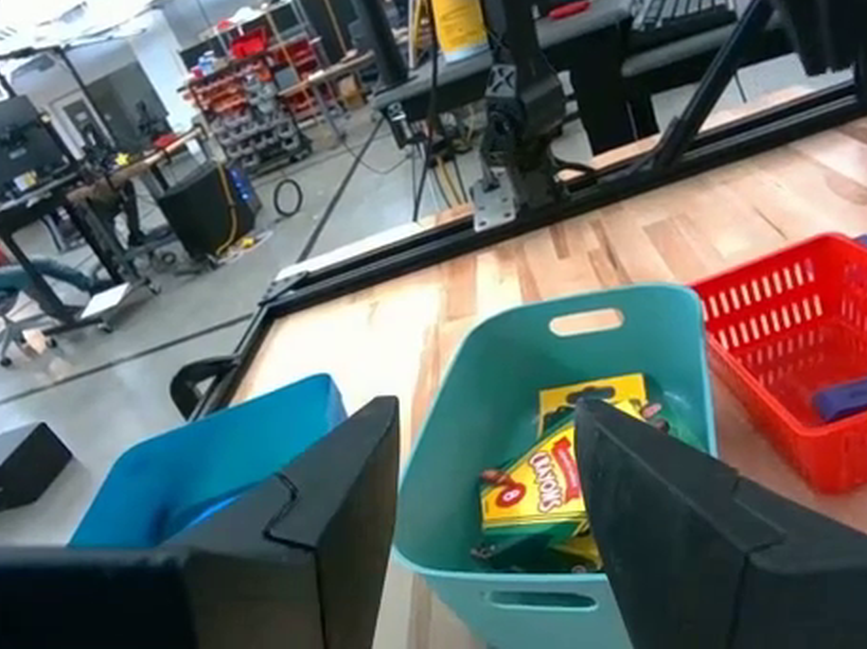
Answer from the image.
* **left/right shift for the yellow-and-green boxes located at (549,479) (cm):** right 5
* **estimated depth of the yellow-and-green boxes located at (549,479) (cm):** 31
